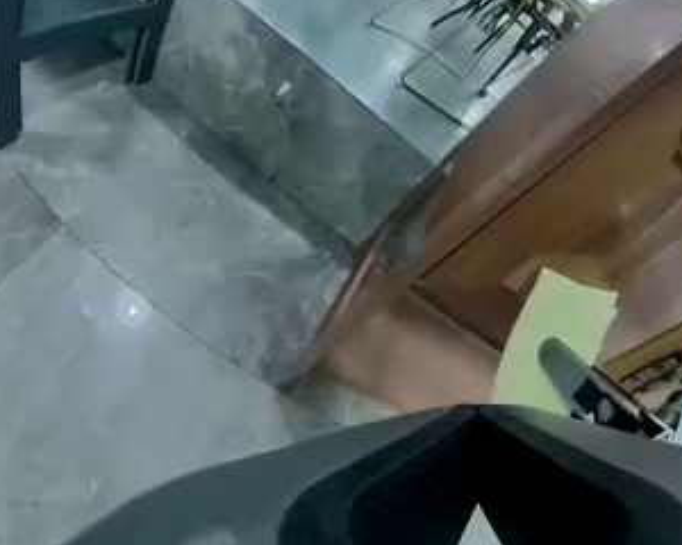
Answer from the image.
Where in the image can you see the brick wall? no brick wall in this image
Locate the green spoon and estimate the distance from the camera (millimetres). green spoon not visible
